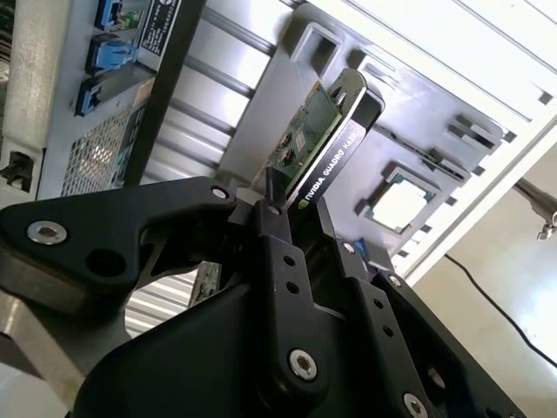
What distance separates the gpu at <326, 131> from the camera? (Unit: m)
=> 0.13 meters
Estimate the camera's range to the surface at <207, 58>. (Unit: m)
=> 0.29 meters
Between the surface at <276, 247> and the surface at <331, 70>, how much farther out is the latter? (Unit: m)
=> 0.19 meters
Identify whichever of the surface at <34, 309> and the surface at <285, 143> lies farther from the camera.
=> the surface at <285, 143>
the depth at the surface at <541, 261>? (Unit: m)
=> 1.54 meters
